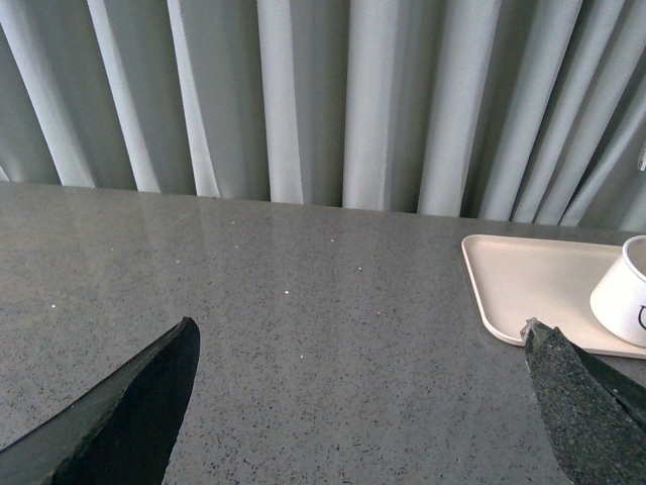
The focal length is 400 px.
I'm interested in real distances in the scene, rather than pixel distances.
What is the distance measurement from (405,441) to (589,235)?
1.645ft

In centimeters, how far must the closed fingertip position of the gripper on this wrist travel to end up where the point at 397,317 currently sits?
36.7

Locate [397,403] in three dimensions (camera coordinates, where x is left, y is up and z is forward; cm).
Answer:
(-6.7, -13.9, 35.8)

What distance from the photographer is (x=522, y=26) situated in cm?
52.5

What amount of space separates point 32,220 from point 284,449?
582 mm

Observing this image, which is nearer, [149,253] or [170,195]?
[149,253]

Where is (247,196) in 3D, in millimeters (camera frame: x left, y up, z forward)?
(138, 96, 749)

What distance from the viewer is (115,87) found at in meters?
0.622

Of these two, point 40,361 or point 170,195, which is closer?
point 40,361

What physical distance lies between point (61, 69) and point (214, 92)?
26.2 cm

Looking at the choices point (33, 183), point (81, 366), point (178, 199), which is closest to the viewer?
point (81, 366)

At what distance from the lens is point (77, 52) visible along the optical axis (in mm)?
635

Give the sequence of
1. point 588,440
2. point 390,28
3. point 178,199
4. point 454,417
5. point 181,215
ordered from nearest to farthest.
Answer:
point 588,440
point 454,417
point 390,28
point 181,215
point 178,199

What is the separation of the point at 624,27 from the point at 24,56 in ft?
2.729

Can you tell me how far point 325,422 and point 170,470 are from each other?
126 mm

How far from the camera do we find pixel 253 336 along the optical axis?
1.395ft

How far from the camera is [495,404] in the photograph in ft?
1.179

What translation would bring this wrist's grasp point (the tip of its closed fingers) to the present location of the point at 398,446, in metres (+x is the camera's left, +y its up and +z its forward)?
(-0.053, -0.139, 0.223)

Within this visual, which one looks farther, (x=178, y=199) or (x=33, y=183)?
(x=33, y=183)

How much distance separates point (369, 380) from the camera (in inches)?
14.94

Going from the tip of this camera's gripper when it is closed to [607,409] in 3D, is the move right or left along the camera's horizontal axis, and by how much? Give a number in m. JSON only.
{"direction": "right", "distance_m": 0.043}

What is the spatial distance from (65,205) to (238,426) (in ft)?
1.855

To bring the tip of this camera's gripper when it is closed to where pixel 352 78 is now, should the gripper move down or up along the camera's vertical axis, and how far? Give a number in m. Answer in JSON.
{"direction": "up", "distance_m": 0.267}

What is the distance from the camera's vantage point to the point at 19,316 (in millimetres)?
448

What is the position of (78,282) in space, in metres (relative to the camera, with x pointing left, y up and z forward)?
(0.308, -0.043, 0.505)

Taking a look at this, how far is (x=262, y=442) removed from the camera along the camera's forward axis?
1.061ft

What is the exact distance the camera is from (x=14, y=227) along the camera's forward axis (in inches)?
24.58
